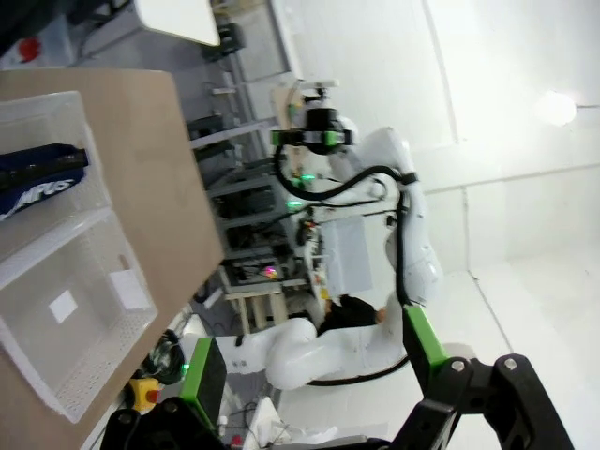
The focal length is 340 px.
The distance between the lens and the point at [198, 126] is 2.40 meters.
The segment joining the point at [181, 159] and the point at [258, 195] has a length of 1.74 meters.
The point at [105, 205] lies at roughly 0.51 meters from the camera.
In this image, the depth of the point at [90, 310] is roughly 0.50 meters.
By my estimate, the point at [478, 279] is 3.63 meters from the camera.
